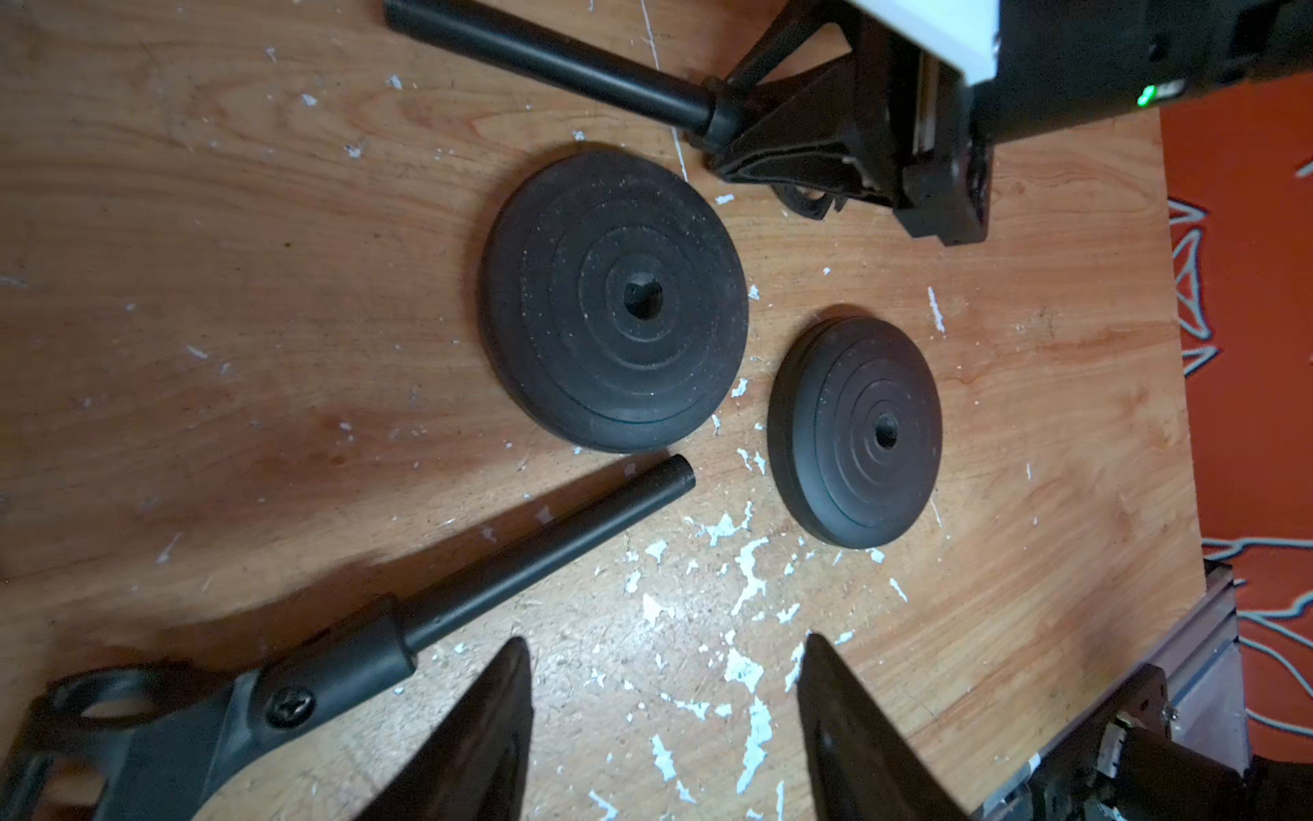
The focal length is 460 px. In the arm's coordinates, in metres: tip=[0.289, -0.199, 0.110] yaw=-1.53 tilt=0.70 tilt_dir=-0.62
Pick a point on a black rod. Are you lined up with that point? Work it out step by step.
Black rod: pixel (467, 594)
Where the gripper would land if lowered vertically: (565, 562)
Error right in the picture ≈ -0.032 m
Error up in the picture ≈ -0.006 m
Picture right, in the arm's axes = (cos(yaw), sin(yaw)) = (cos(-1.53), sin(-1.53)) = (0.041, -0.999)
Picture up, in the arm's axes = (-sin(yaw), cos(yaw)) = (0.999, 0.041)
Move = error right × picture right + error up × picture up = -0.032 × (0.041, -0.999) + (-0.006) × (0.999, 0.041) = (-0.007, 0.032) m
New position = tip + move = (0.289, -0.199) + (-0.007, 0.032) = (0.282, -0.167) m
Length of the move = √((-0.007)² + 0.032²) = 0.033 m
Lined up (within 0.02 m)? 0.033 ≥ 0.02, so no
